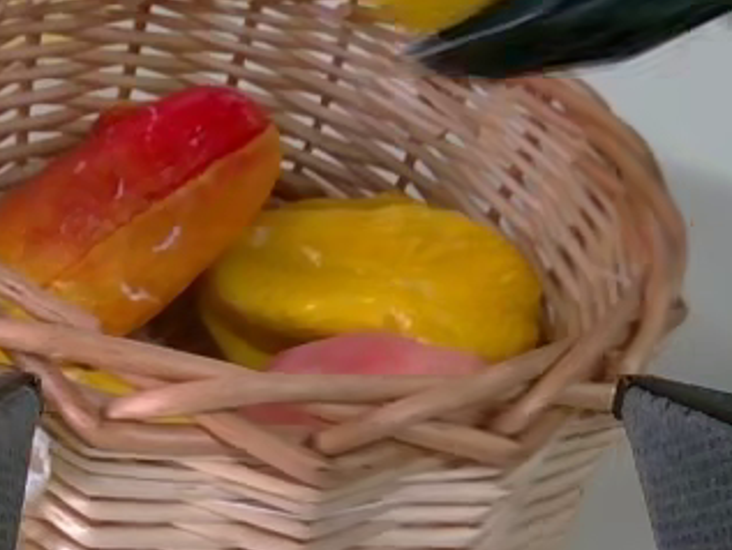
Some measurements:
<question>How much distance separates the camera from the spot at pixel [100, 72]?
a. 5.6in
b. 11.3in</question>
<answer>b. 11.3in</answer>
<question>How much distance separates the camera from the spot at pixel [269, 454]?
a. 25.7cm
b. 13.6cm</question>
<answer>b. 13.6cm</answer>
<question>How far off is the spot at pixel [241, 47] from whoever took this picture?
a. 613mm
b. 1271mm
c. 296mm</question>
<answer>c. 296mm</answer>
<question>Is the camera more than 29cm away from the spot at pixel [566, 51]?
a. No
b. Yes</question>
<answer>a. No</answer>
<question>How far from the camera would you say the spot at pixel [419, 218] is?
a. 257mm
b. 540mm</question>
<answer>a. 257mm</answer>
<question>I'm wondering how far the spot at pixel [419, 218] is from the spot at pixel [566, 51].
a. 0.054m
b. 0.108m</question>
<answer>b. 0.108m</answer>
